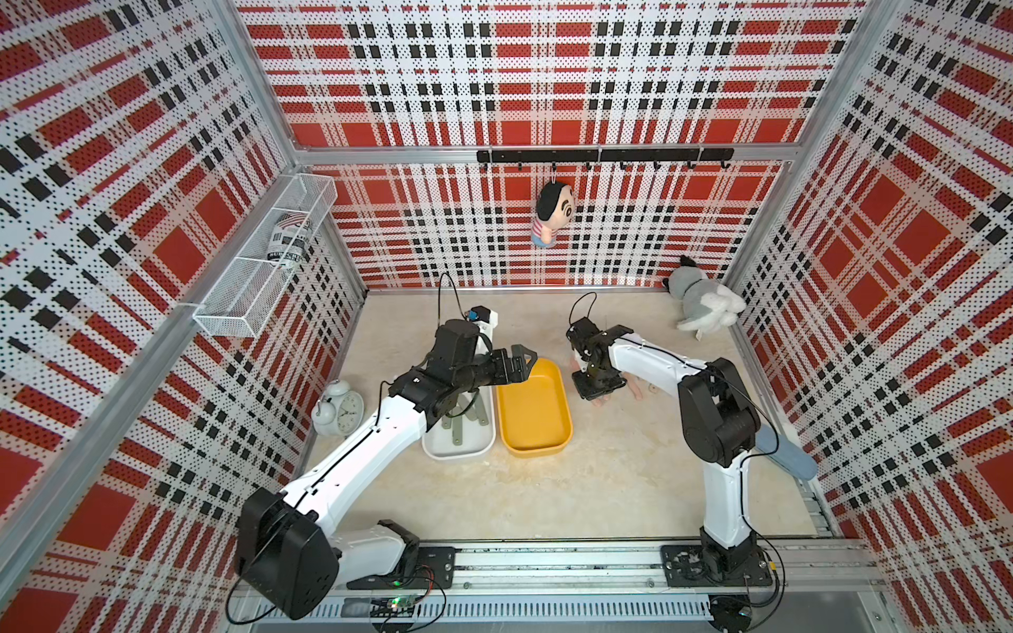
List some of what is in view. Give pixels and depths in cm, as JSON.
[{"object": "grey white plush toy", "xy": [709, 306], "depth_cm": 104.1}]
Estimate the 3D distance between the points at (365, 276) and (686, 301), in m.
0.993
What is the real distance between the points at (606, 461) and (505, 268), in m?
0.664
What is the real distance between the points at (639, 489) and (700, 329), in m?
0.488
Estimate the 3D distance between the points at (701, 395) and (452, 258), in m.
0.877
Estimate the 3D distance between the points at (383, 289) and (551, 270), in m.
0.565
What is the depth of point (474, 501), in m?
0.837
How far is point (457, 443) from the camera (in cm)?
91.1
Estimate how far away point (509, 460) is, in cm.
88.9
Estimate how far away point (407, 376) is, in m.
0.578
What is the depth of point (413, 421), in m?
0.522
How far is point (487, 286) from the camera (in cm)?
129.4
